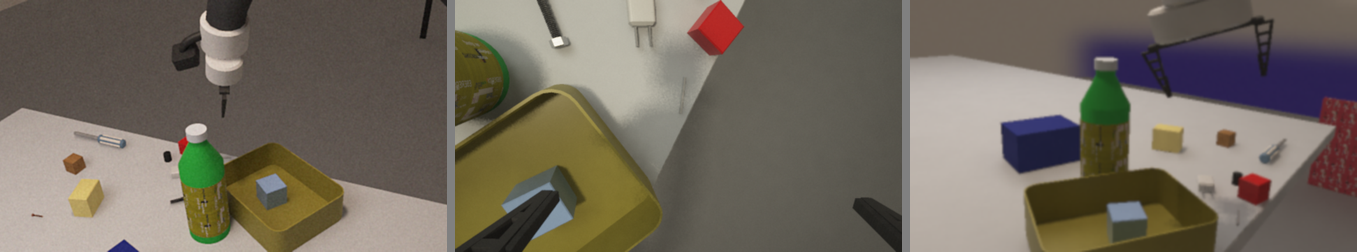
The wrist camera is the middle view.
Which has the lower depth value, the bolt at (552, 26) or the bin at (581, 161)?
bolt
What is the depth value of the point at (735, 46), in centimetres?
124.8
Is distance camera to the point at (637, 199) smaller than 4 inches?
No.
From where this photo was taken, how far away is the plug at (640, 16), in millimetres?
223
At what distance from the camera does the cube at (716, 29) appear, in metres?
0.227
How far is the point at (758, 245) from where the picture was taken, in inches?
62.3
